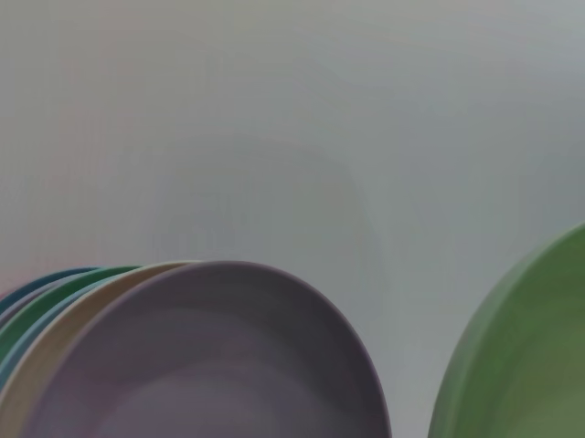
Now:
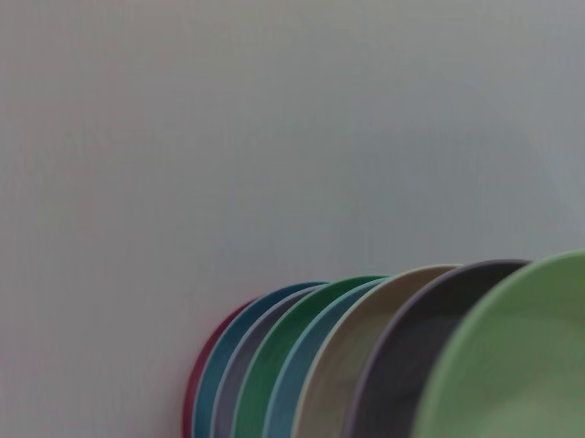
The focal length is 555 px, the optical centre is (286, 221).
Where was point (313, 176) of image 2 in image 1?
[133, 166]
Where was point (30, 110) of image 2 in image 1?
out of view
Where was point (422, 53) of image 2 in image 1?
[263, 71]
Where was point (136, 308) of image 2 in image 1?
out of view
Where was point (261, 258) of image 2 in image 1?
[59, 239]
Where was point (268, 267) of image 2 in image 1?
[65, 250]
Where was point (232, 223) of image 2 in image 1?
[33, 197]
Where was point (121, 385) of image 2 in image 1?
out of view
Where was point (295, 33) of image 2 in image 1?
[140, 21]
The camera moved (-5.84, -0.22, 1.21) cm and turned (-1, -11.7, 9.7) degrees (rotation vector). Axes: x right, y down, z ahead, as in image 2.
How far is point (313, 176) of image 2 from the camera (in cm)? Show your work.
Same point in image 1: (133, 166)
Lens distortion: small
Without the rotation = (133, 166) rotated by (1, 11.7, -9.7) degrees = (242, 175)
Parallax in x = 242 - 313 = -71 px
Pixels from centre = 242 - 286 = -44 px
Depth = (focal length · move right - pixels from centre · move ahead) / parallax = (555 · (-5.84) - (-44) · 1.21) / (-71) = (-3241.2 - (-53.24)) / (-71) = -3187.96 / (-71) = 44.9 cm
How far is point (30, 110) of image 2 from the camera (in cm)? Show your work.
Same point in image 1: out of view, so can't triangulate
Estimated depth ≈ 39.6 cm
